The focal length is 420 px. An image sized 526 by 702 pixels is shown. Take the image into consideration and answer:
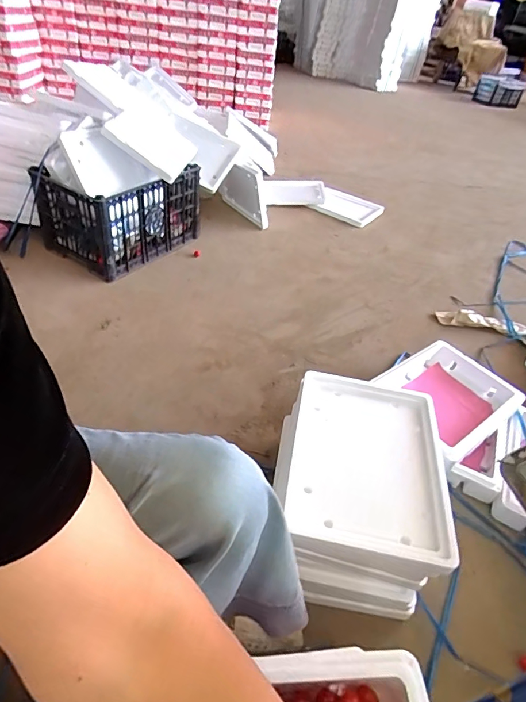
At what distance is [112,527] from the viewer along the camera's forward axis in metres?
0.229

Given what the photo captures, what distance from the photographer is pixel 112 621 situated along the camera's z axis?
0.721ft

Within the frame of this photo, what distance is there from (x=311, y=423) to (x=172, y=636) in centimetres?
57.5

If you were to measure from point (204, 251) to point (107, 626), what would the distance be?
155.9 cm

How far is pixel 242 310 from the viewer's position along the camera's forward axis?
1365 millimetres

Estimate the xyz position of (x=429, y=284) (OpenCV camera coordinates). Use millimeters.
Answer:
(645, -261, 1627)

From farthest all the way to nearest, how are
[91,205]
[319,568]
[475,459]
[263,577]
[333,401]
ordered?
[91,205]
[475,459]
[333,401]
[319,568]
[263,577]

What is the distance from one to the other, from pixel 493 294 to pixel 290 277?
0.775 m

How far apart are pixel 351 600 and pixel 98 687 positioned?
0.630 meters

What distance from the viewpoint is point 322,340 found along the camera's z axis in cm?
133.7

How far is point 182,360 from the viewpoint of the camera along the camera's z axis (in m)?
1.187

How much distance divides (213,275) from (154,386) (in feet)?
1.682

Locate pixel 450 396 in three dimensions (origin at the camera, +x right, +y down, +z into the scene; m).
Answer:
(0.487, 0.118, 1.096)

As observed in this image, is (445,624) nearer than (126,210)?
Yes

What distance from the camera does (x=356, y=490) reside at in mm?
722

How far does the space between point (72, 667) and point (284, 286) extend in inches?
55.20

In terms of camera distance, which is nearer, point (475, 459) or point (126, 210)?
point (475, 459)

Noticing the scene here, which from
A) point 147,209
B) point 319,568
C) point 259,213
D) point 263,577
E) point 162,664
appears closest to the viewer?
point 162,664

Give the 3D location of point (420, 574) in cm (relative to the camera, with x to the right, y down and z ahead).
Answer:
(24.4, 34.5, 66.2)

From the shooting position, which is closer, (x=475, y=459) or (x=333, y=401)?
(x=333, y=401)

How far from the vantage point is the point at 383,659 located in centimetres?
44.9

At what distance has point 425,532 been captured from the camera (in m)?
0.660

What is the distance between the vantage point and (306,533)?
639 millimetres
